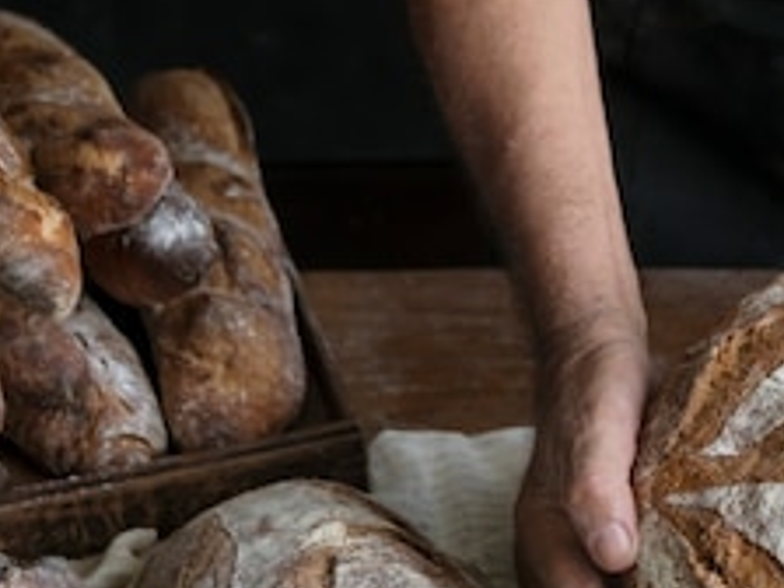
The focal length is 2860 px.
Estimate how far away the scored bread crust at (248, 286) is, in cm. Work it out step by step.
Edge pixels: (183, 70), (241, 448)
Real span ≈ 27.8 cm
Span in pixels = √((241 − 183)² + (448 − 70)²) = 382 px
Depth = focal length × real span / span in pixels = 2860 × 27.8 / 382 = 208.1 cm
